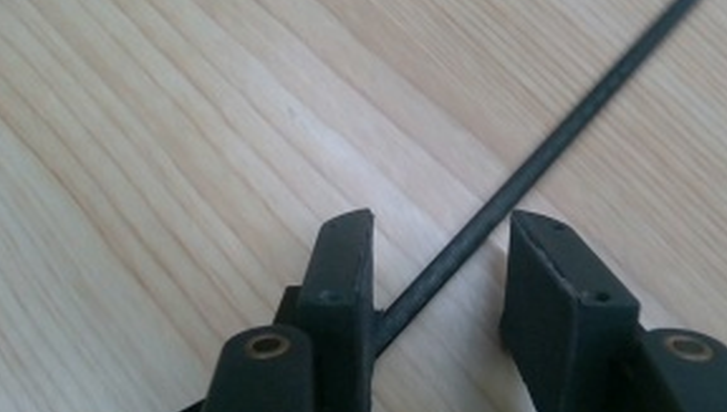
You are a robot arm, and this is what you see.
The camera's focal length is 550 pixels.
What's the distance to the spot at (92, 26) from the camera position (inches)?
About 5.5 in
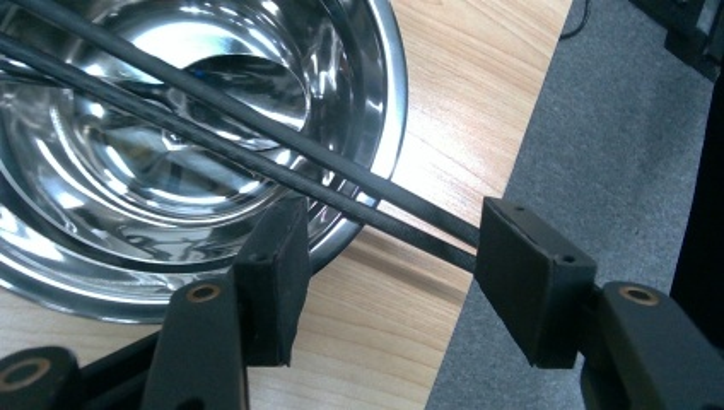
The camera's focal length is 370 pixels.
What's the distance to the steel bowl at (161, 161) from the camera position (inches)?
About 5.3 in
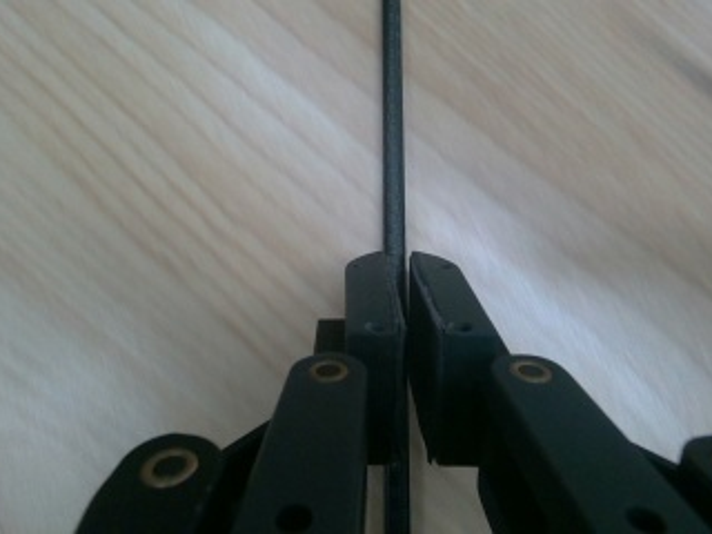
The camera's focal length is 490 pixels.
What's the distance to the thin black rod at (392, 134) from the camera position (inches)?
About 4.7 in
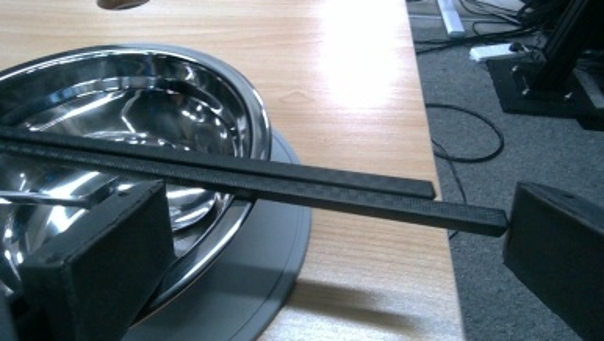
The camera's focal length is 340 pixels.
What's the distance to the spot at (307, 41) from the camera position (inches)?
About 10.0 in
